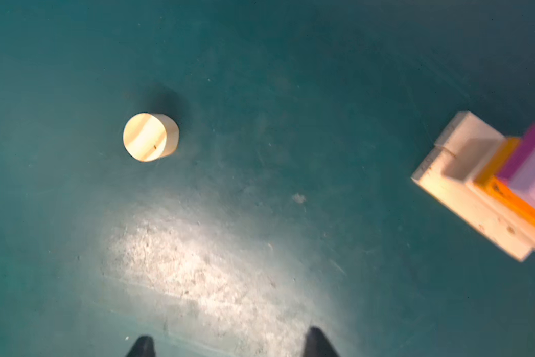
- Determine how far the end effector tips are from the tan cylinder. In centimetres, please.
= 15.6
